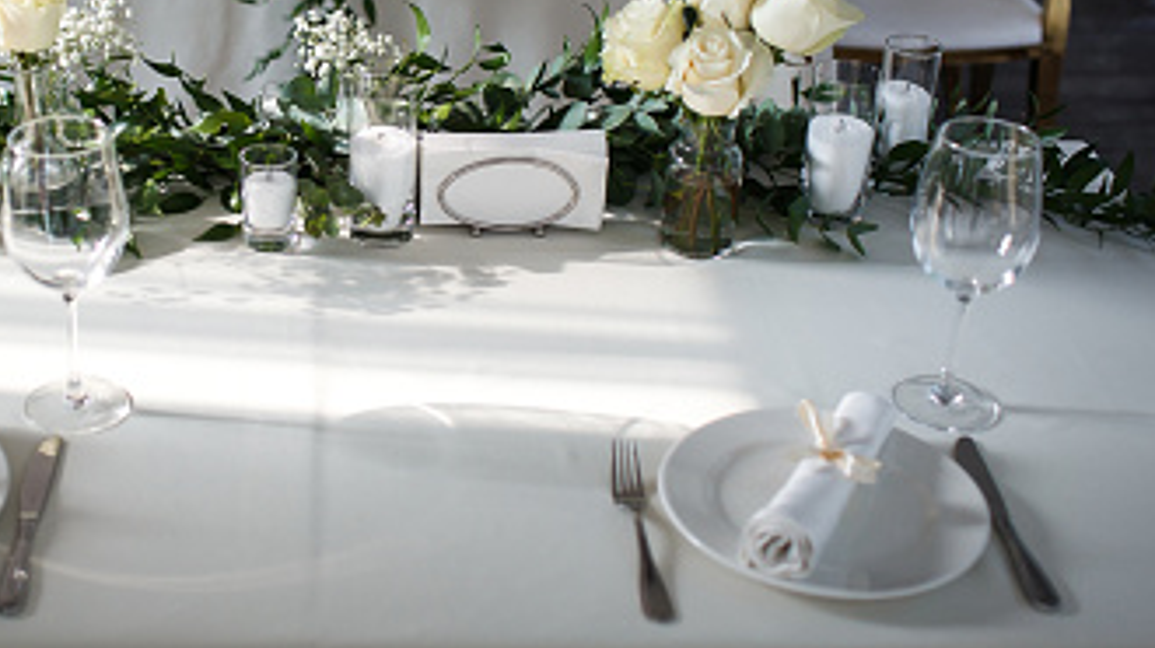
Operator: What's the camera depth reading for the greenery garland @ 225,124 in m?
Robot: 2.54 meters
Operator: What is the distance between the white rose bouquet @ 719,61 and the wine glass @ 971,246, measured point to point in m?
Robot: 0.27 meters
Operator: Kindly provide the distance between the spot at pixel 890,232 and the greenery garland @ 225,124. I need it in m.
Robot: 0.62 meters
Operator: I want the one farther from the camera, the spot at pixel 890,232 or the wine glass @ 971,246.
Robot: the spot at pixel 890,232
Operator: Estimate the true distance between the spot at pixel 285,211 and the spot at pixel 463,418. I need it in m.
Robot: 0.33 meters
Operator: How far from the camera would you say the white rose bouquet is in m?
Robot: 2.23 meters
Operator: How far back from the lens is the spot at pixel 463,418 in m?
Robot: 2.13 meters
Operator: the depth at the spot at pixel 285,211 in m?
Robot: 2.39 meters
